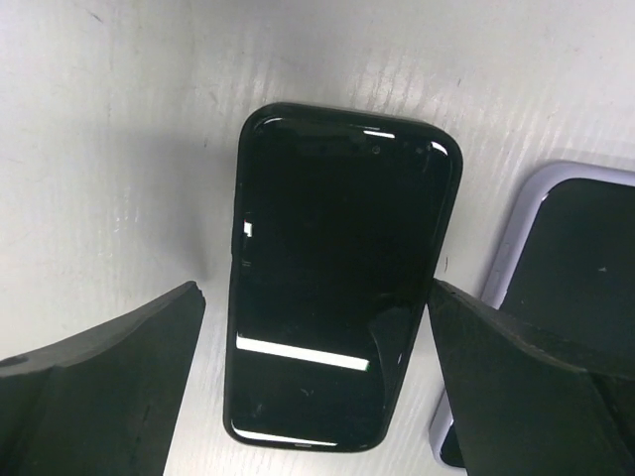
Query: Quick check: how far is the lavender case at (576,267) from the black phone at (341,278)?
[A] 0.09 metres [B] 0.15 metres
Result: A
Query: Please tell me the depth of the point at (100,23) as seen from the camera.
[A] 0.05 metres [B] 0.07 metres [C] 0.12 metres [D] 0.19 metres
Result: C
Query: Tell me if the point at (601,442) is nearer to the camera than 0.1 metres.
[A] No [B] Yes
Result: B
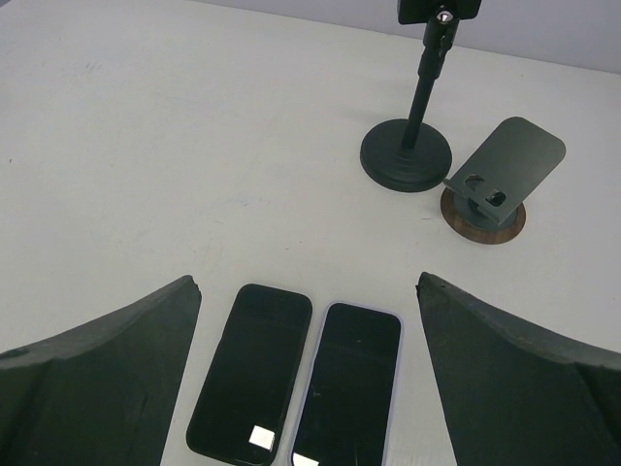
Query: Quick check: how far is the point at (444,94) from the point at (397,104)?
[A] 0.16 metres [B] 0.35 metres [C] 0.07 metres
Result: C
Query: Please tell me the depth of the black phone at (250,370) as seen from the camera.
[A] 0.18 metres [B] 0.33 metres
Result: B
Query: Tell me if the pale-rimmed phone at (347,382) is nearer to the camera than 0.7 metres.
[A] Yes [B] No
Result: A
